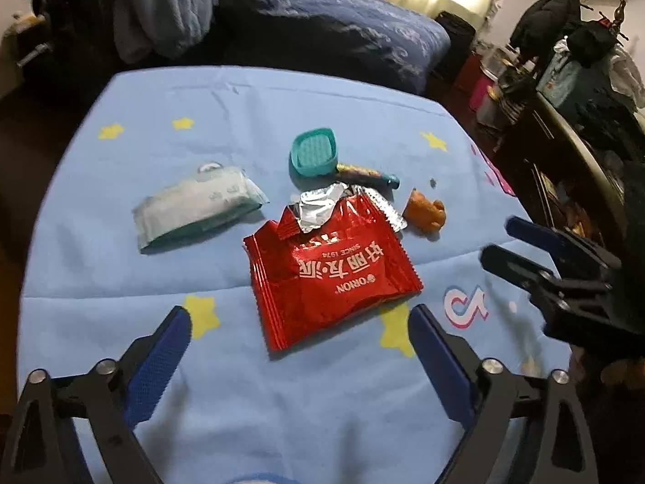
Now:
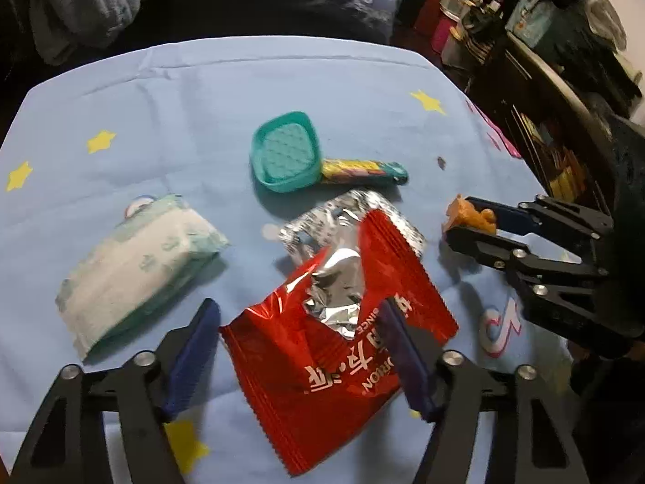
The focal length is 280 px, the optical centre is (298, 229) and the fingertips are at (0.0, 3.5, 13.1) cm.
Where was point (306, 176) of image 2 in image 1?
[325, 167]
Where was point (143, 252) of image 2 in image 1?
[213, 190]
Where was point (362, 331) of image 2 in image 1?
[343, 254]
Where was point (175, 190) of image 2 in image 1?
[237, 164]
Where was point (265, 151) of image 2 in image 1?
[300, 149]
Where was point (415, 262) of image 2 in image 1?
[391, 232]
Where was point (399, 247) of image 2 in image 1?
[380, 218]
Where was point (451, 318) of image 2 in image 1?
[417, 277]
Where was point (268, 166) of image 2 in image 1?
[301, 158]
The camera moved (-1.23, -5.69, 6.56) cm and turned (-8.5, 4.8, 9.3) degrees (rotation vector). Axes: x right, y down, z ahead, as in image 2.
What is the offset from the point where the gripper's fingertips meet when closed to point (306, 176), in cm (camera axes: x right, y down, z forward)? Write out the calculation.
In image 1: (325, 167)
Lens distortion: small
With the camera's turn undone = (325, 167) rotated by (8.5, -4.8, -9.3) degrees = (288, 120)
Shift in y = 120 − 176 = -56 px
Pixels from centre = 120 − 229 = -109 px
Depth = (focal length × move down − pixels from centre × move ahead) / shift = (280 × (-5.69) − (-109) × 6.56) / (-56) = (-1593.2 − (-715.04)) / (-56) = -878.16 / (-56) = 15.7 cm
Right of the camera = (x − centre x) × depth / focal length = (306 − 298) × 15.7 / 280 = 0.4 cm
Down from the camera = (y − centre y) × depth / focal length = (176 − 229) × 15.7 / 280 = -3.0 cm
From the fingertips = (right, down, depth) − fingertips = (0.4, -3.0, 15.7) − (0.0, 3.5, 13.1) = (0.4, -6.5, 2.6) cm
Between the fingers? no
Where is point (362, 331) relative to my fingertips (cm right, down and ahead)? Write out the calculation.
In image 1: (343, 254)
Lens distortion: small
With the camera's turn undone = (343, 254) rotated by (8.5, -4.8, -9.3) degrees = (319, 207)
Shift in y = 207 − 331 = -124 px
Pixels from centre = 207 − 229 = -22 px
Depth = (focal length × move down − pixels from centre × move ahead) / shift = (280 × (-5.69) − (-22) × 6.56) / (-124) = (-1593.2 − (-144.32)) / (-124) = -1448.88 / (-124) = 11.7 cm
Right of the camera ≈ 2.9 cm
Down from the camera ≈ 4.6 cm
From the fingertips = (right, down, depth) − fingertips = (2.9, 4.6, 11.7) − (0.0, 3.5, 13.1) = (2.9, 1.1, -1.4) cm
Between the fingers? maybe
